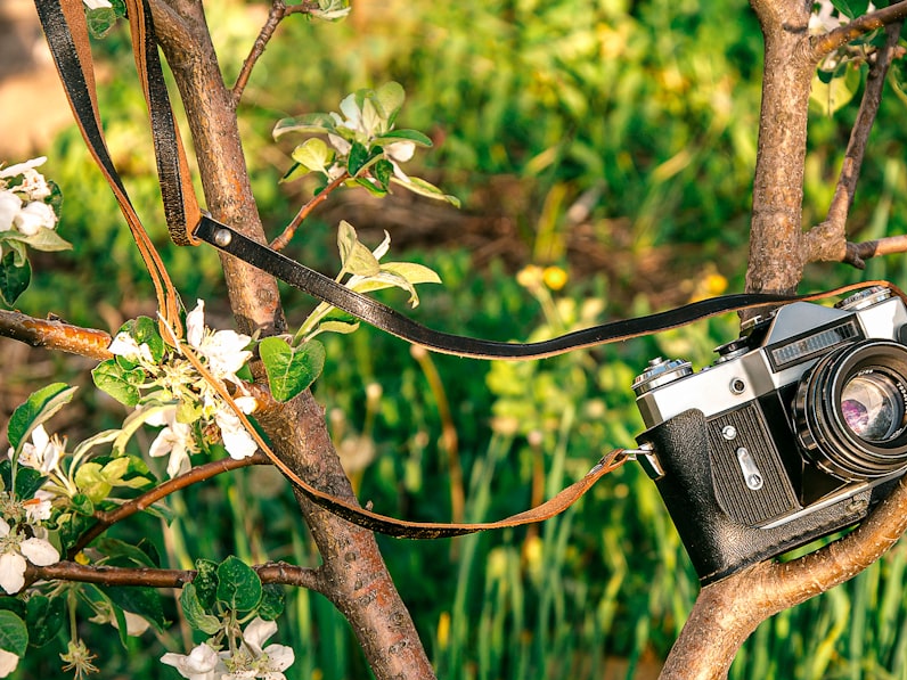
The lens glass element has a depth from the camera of 682 mm.
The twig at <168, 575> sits 642 mm from the camera.
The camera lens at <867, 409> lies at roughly 681 mm from the camera.
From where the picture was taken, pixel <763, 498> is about 692 mm away.
